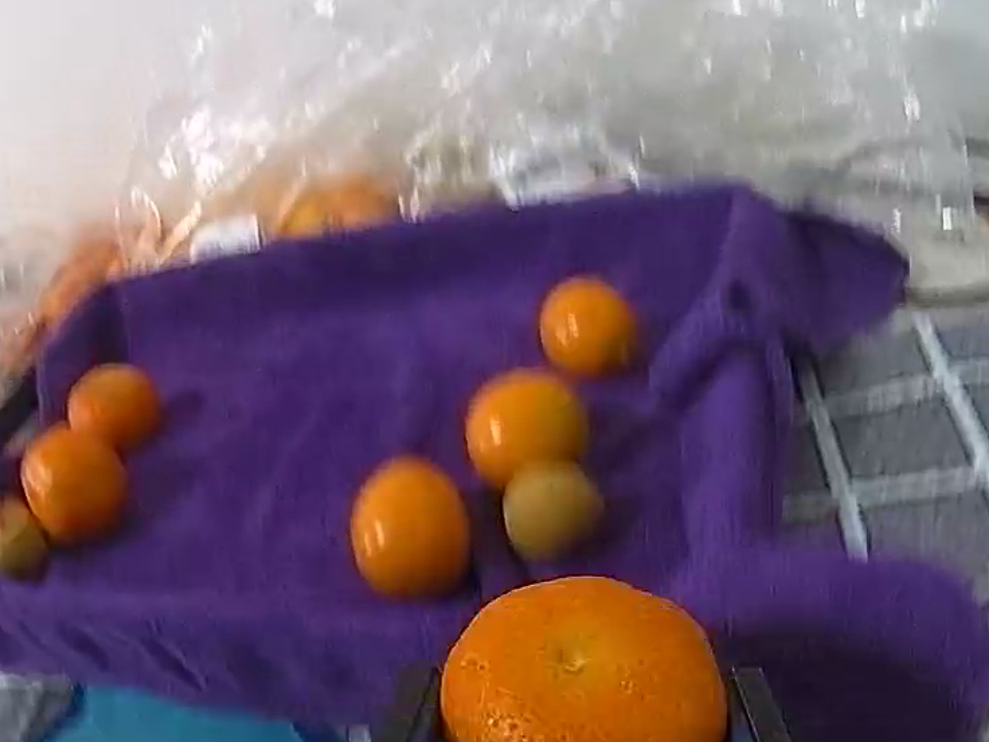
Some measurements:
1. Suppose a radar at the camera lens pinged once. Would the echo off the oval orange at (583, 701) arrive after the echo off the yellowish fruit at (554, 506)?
no
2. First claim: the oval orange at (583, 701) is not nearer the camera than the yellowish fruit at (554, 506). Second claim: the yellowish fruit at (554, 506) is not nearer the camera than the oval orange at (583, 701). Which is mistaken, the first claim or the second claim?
the first claim
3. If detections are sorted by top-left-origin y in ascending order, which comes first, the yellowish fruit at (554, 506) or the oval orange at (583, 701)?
the yellowish fruit
